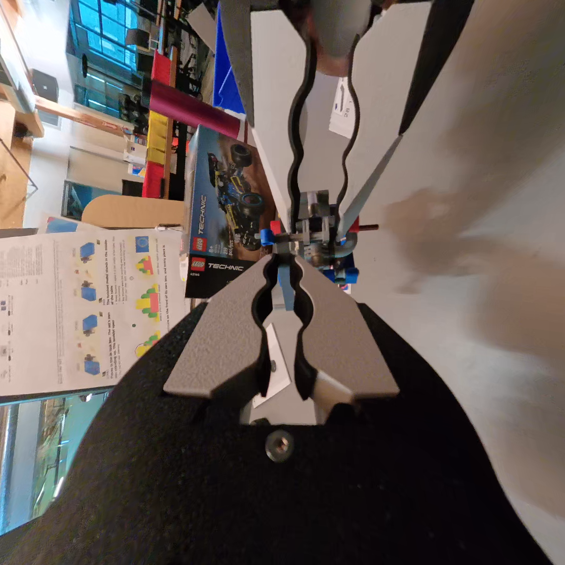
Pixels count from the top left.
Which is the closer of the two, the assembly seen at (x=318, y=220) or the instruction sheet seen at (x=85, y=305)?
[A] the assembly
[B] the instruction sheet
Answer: A
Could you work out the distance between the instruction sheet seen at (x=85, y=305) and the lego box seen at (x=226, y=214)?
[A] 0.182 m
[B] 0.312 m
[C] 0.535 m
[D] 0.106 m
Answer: B
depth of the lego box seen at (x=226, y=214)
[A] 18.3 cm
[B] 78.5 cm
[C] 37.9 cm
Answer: C
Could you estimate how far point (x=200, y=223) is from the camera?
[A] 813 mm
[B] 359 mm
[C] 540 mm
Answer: B
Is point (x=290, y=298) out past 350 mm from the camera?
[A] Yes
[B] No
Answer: B
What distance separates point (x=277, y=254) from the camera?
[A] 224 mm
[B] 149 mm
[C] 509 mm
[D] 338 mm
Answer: B
